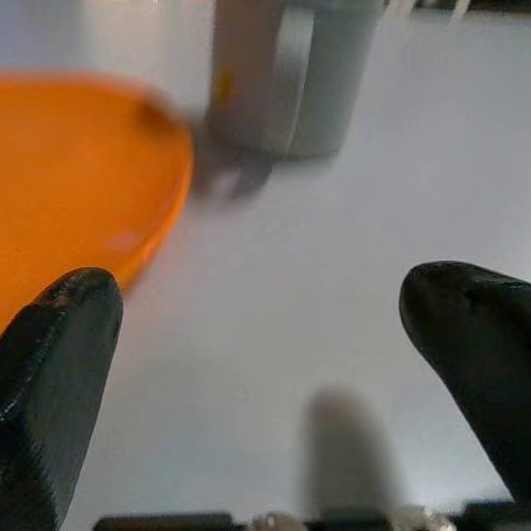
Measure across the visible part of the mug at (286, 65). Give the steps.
Physical span ≈ 7.1 cm
Edge pixels: (212, 61), (363, 71)
Apparent span = √((363 - 212)² + (71 - 61)²) = 151 px
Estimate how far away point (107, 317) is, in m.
0.093
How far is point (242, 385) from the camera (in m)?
0.123
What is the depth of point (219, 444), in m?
0.110
